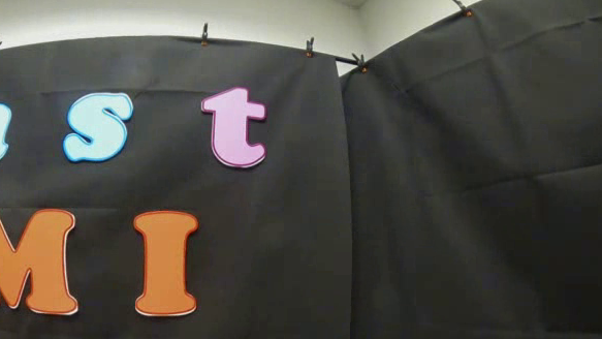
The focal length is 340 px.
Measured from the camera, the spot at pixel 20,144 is 68 cm away.
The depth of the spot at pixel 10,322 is 52 cm.
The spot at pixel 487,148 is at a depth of 74 cm.
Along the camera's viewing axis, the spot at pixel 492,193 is 71 cm out.
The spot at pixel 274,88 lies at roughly 108 cm from the camera.
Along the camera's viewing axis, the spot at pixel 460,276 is 72 cm out.
